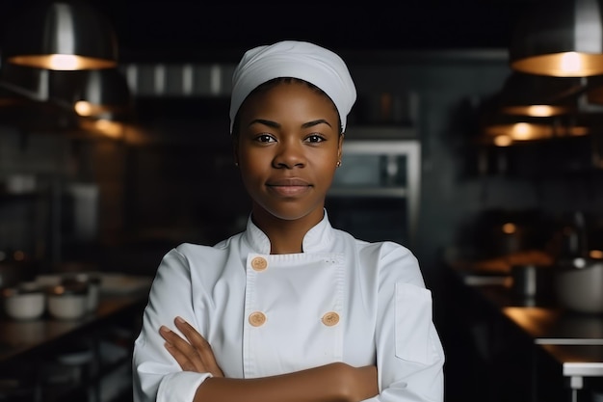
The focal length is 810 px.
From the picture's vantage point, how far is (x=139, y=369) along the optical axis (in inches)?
55.2

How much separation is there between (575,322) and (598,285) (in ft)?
0.57

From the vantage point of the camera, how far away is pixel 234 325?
56.1 inches

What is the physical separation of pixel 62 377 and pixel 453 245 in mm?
3241

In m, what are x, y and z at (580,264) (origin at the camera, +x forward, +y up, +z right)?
(2.86, -0.22, 0.99)

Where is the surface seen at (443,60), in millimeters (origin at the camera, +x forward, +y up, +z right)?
(5555, 965, 975)

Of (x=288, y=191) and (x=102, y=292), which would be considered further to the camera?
(x=102, y=292)

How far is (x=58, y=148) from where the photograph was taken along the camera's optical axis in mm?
5410

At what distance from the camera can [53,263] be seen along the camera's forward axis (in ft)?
18.1

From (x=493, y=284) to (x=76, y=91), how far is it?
216cm

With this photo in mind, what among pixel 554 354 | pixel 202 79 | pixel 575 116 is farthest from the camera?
pixel 202 79

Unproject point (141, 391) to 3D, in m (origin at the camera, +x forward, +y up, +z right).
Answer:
(1.40, -0.33, -0.28)

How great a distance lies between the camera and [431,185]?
5.59 metres

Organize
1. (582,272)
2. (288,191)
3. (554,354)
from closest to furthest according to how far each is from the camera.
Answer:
(288,191) → (554,354) → (582,272)

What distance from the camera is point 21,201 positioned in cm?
498

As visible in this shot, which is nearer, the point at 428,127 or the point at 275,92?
the point at 275,92

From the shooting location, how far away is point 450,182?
221 inches

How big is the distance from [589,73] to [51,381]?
7.15ft

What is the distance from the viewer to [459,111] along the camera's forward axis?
5.61m

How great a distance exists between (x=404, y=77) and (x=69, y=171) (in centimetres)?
239

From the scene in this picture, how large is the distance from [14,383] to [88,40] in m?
1.20

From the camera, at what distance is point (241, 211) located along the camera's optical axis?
5.53 meters

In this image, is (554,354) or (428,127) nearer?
(554,354)
